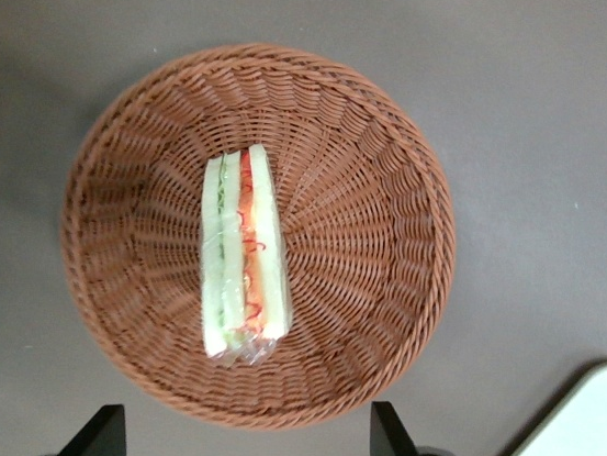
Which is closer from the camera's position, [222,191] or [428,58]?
[222,191]

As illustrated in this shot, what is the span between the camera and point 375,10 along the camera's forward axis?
334mm

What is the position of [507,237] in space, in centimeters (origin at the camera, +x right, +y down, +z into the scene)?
(17.8, 0.9, 36.7)

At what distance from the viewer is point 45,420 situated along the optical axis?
1.331ft

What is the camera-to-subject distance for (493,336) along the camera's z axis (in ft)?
1.261

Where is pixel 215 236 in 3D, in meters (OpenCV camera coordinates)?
(-0.058, 0.006, 0.282)

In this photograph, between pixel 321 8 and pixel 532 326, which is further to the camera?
pixel 532 326

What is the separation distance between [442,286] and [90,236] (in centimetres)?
26.9

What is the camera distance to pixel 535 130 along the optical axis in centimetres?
34.9

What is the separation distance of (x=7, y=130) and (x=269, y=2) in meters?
0.237

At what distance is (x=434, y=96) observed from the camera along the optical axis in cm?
34.5

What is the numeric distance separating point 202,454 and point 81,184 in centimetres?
28.1

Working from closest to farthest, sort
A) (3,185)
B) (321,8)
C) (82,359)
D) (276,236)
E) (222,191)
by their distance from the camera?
(276,236) < (222,191) < (321,8) < (3,185) < (82,359)

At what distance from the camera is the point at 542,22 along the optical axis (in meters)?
0.334

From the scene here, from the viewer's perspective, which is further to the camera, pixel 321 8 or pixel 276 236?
pixel 321 8

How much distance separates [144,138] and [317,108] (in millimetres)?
133

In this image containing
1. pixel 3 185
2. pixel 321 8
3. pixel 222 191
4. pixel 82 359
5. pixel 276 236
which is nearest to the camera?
pixel 276 236

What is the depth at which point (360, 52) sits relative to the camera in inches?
13.36

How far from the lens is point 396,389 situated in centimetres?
39.5

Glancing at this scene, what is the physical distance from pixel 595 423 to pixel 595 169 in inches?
9.51

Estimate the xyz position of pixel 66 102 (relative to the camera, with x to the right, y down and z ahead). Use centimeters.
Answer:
(-19.2, -10.1, 35.0)

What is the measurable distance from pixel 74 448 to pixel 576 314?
41.1cm

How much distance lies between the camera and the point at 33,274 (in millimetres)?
378
